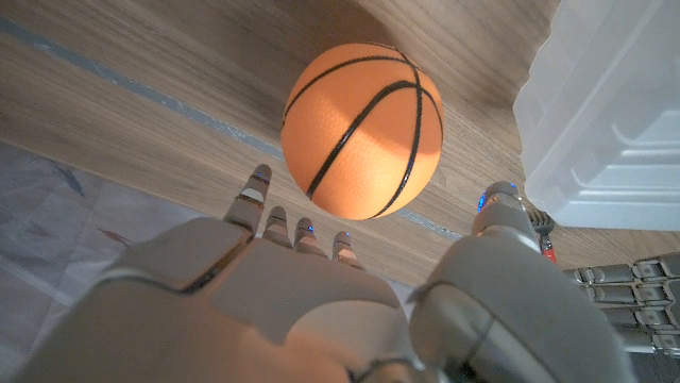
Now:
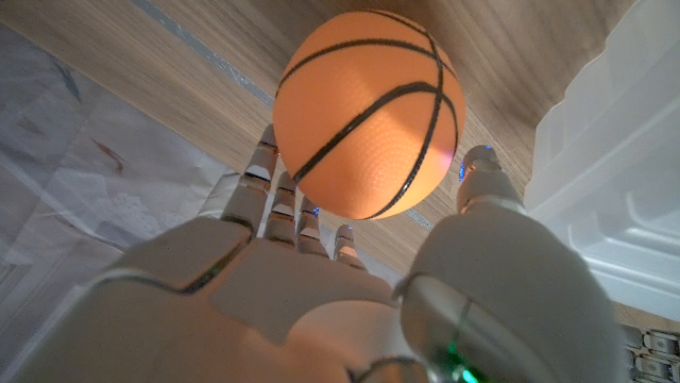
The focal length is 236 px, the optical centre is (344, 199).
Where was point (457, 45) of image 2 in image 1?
[421, 58]
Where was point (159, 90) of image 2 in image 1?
[161, 166]
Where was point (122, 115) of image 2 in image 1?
[124, 199]
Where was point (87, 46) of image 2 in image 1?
[90, 142]
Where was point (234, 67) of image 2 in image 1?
[231, 125]
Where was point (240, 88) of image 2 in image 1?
[238, 143]
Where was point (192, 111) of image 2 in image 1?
[193, 177]
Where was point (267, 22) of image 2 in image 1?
[258, 80]
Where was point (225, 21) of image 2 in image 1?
[221, 88]
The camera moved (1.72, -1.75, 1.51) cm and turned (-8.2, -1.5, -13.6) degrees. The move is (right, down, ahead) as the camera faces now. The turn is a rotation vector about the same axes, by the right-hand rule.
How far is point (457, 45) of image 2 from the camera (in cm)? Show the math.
Same point in image 1: (421, 58)
Lens distortion: small, but non-square pixels can throw off triangulation
Depth by eye ≈ 15.2 cm
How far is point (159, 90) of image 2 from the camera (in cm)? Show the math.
Same point in image 1: (161, 166)
Lens distortion: small, but non-square pixels can throw off triangulation
Depth by eye ≈ 32.8 cm
